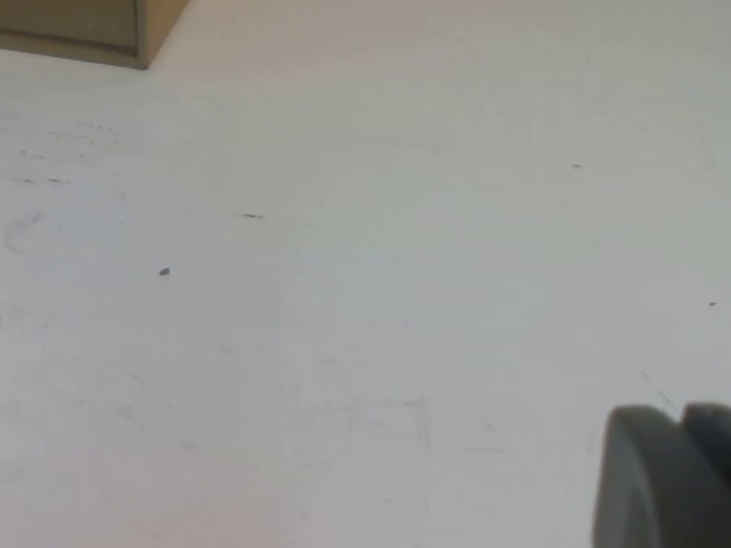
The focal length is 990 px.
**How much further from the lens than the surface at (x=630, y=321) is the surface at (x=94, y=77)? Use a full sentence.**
How much farther the surface at (x=94, y=77) is than the surface at (x=630, y=321) from the camera: 0.101 m.

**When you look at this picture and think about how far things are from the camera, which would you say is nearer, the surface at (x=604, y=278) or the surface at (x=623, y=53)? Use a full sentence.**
When the surface at (x=604, y=278) and the surface at (x=623, y=53) are compared by distance to the camera, the closer is the surface at (x=604, y=278).

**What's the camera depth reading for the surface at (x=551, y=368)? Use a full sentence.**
The range from the camera to the surface at (x=551, y=368) is 0.326 m.

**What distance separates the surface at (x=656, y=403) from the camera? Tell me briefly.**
The surface at (x=656, y=403) is at a depth of 0.318 m.

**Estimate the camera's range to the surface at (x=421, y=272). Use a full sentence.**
The estimated depth of the surface at (x=421, y=272) from the camera is 0.359 m.

